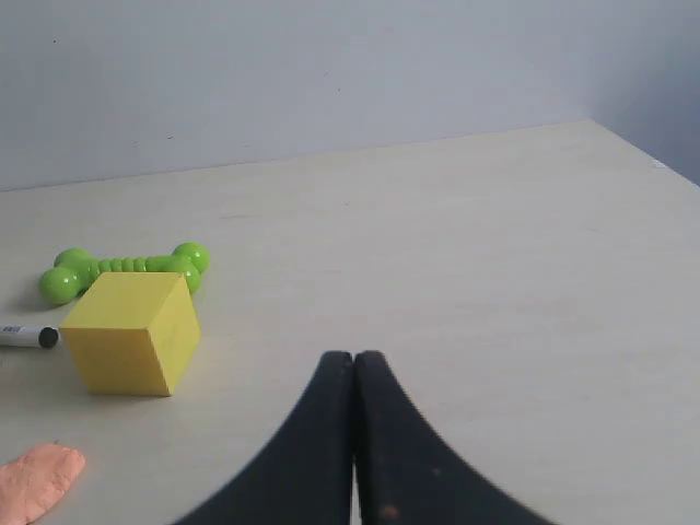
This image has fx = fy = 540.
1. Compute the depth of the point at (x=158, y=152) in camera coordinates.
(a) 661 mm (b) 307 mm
a
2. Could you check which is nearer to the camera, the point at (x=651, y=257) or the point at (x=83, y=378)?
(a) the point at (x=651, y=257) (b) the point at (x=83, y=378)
b
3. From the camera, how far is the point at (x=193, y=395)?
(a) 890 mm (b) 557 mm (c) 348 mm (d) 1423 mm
c
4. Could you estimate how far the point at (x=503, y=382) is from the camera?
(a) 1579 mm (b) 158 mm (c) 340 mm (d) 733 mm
c
